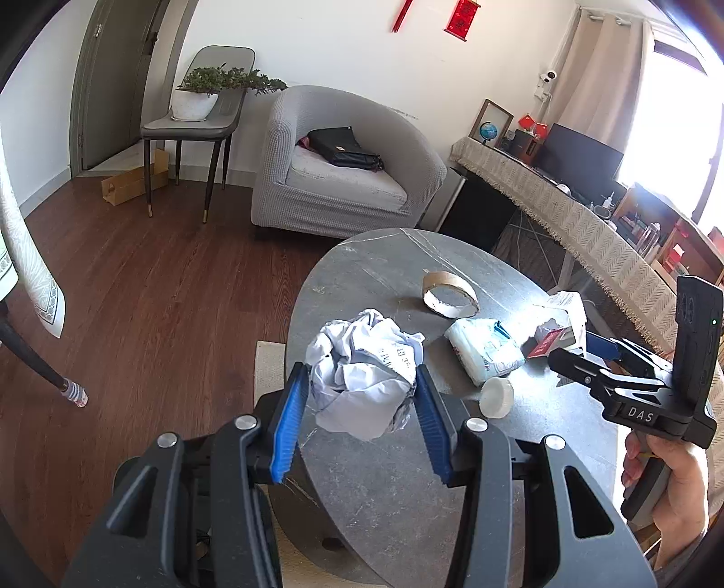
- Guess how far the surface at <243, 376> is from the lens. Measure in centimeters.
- about 67cm
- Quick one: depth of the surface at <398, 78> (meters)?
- about 1.14m
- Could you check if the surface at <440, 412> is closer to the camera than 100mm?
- yes
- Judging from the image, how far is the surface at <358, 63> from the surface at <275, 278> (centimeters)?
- about 119cm
